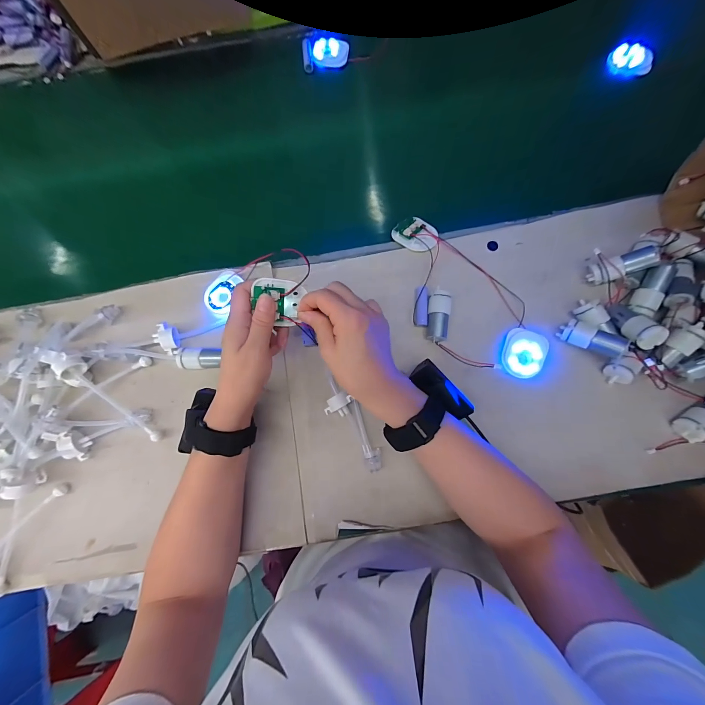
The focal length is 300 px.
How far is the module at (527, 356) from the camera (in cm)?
36.1
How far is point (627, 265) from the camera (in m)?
0.342
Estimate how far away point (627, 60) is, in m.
0.438
